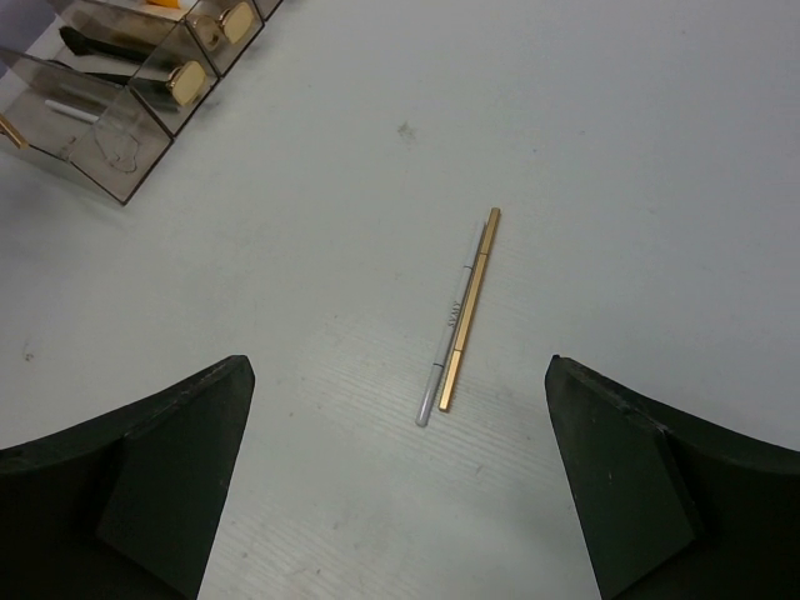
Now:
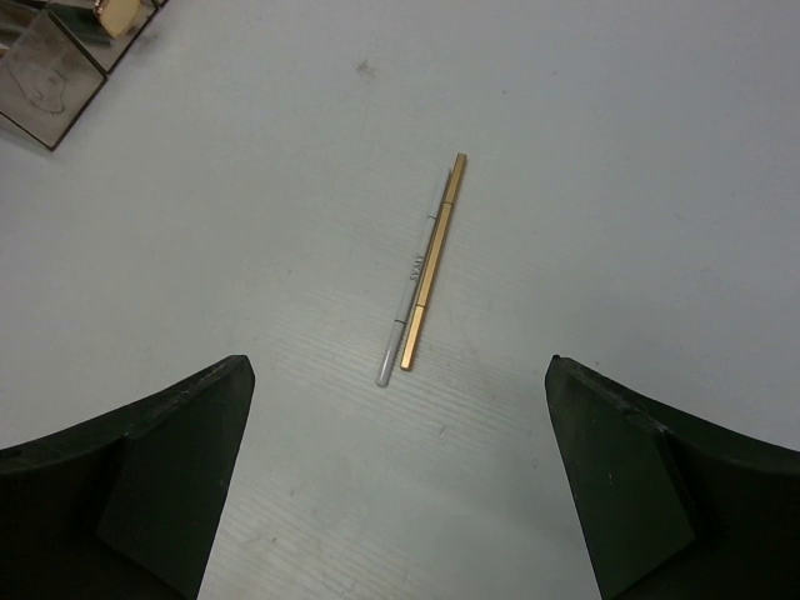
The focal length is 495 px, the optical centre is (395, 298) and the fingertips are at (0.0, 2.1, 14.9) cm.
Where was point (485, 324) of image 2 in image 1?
[519, 368]
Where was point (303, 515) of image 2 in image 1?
[345, 549]
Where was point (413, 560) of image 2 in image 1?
[449, 594]
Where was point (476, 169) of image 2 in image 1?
[510, 222]
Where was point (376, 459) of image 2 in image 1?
[416, 496]
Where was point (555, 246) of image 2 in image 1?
[586, 294]
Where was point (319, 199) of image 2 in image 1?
[362, 249]
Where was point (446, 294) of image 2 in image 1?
[482, 339]
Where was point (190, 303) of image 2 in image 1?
[243, 344]
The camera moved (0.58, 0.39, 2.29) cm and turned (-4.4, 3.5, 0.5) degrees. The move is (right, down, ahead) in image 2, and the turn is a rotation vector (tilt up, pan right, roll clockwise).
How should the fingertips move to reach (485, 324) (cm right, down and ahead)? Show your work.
Same point in image 1: (519, 368)
Lens distortion: small
With the camera's turn undone = (519, 368) rotated by (4.4, -3.5, -0.5) degrees = (487, 328)
Shift in y = 328 − 324 = 4 px, too small to triangulate
Depth ≈ 29.8 cm
Right of the camera = (x − centre x) × depth / focal length = (485 − 395) × 29.8 / 495 = 5.4 cm
Down from the camera = (y − centre y) × depth / focal length = (324 − 298) × 29.8 / 495 = 1.6 cm
From the fingertips = (right, down, depth) − fingertips = (5.4, 1.6, 29.8) − (0.0, 2.1, 14.9) = (5.4, -0.5, 14.9) cm
Would the fingertips close on that exact spot? no
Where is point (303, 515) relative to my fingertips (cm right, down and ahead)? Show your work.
Same point in image 1: (345, 549)
Lens distortion: small, but the point shifts too little to triangulate reliably
Depth ≈ 27.6 cm
Right of the camera = (x − centre x) × depth / focal length = (303 − 395) × 27.6 / 495 = -5.1 cm
Down from the camera = (y − centre y) × depth / focal length = (515 − 298) × 27.6 / 495 = 12.1 cm
From the fingertips = (right, down, depth) − fingertips = (-5.1, 12.1, 27.6) − (0.0, 2.1, 14.9) = (-5.1, 10.0, 12.7) cm
Would the fingertips close on that exact spot? no
